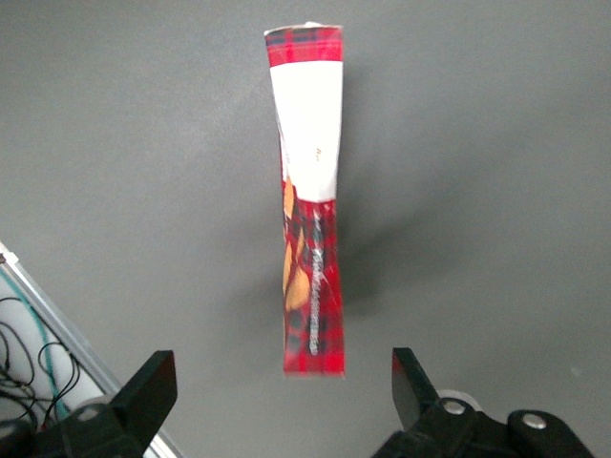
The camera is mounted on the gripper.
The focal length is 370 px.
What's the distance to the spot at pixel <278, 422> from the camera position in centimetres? 38.7cm
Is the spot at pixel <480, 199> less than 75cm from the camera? Yes
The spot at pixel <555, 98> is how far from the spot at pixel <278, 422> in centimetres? 39.5cm
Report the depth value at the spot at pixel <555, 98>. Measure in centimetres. 29.9cm
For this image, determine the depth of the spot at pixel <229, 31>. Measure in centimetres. 29.1cm
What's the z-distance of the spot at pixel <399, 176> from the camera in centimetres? 31.8cm
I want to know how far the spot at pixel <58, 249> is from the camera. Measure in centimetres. 34.0cm
